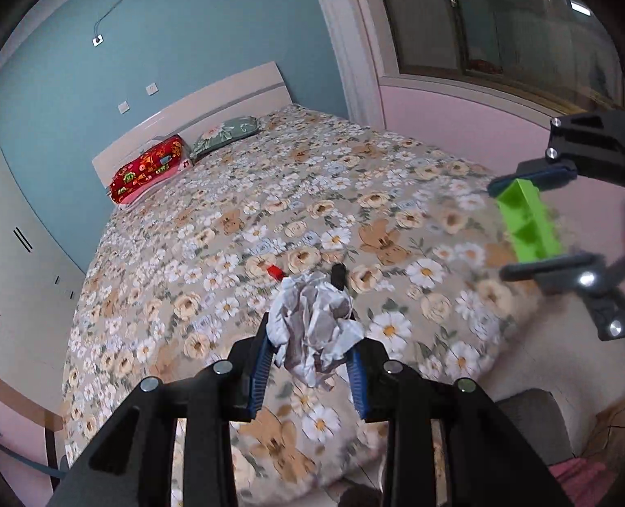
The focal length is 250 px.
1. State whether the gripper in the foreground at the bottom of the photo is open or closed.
Partly open, gripping an object
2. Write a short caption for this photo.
Robot grippers above a floral bed
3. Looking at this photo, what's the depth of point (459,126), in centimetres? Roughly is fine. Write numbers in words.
one hundred twenty-six centimetres
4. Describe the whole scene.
A bedroom with a blue wall is seen at a tilt, with a large bed covered in a floral sheet and two pillows near the headboard. In the foreground, black gripper jaws hold a crumpled piece of whitish paper or foil. Another black gripper at the right holds a bright green object.
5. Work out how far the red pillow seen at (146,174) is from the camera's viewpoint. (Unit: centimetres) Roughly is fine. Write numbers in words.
one hundred thirty-five centimetres
